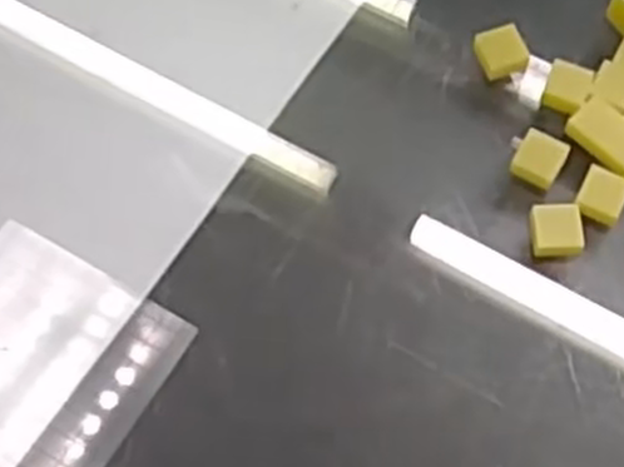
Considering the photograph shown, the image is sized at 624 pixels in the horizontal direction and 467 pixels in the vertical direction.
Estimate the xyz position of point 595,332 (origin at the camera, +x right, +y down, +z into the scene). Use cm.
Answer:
(25.6, 9.0, 88.3)

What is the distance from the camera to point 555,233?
21.5 centimetres

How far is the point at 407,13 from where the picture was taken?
1.03 meters

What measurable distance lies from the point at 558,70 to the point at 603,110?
15 mm

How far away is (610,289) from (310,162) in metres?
0.35

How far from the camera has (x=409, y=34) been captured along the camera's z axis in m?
1.00

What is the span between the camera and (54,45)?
103.6 centimetres

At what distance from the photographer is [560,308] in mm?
886

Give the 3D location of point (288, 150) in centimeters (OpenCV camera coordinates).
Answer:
(-2.1, -7.7, 92.3)

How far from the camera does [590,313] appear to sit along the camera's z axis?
0.89 m

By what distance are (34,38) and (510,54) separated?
88.8 centimetres

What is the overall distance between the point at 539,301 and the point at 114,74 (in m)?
0.48

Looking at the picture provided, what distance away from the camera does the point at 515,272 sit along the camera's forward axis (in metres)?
0.92

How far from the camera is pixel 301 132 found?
101.8 centimetres

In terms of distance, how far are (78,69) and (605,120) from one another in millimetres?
872

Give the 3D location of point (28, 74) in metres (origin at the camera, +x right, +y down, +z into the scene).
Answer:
(-0.287, -0.162, 1.029)

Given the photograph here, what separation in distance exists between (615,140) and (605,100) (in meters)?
0.01

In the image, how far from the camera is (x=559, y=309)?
0.89 m
